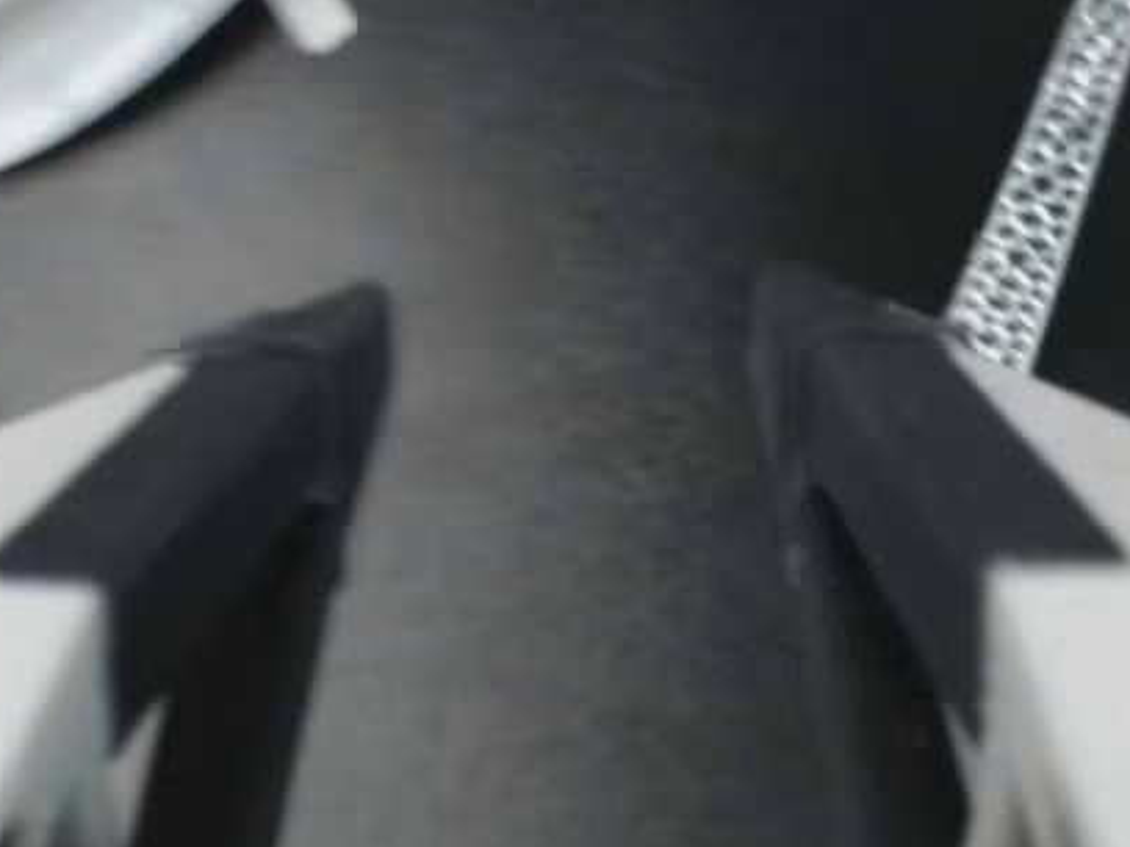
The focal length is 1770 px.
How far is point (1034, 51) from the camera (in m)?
0.243
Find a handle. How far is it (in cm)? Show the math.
Location: (1006, 297)
Edge pixels: (1034, 104), (1109, 131)
Span in pixels = √((1109 − 1034)² + (131 − 104)²) = 80 px
Actual span ≈ 1.1 cm
Distance = focal length × actual span ÷ span in pixels = 1770 × 1.1 ÷ 80 = 24.3 cm
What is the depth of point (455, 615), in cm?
27.7
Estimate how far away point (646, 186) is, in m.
0.261
